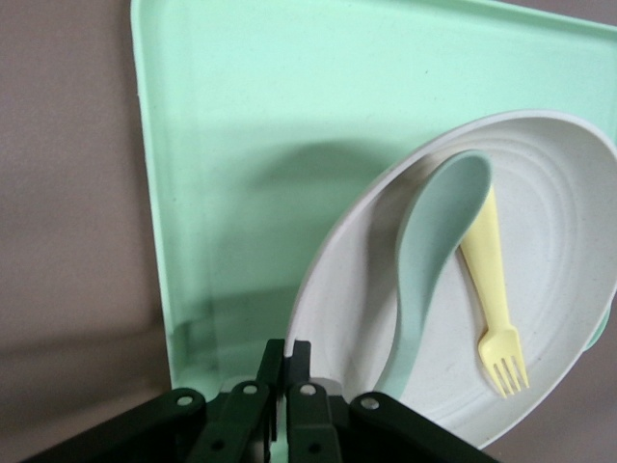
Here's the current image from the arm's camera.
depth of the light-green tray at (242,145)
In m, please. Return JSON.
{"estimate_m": 0.180}

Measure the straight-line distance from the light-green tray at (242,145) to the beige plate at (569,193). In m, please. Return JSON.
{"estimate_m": 0.154}

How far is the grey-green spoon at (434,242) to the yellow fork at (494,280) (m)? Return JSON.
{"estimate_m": 0.050}

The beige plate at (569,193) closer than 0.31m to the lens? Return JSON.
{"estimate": true}

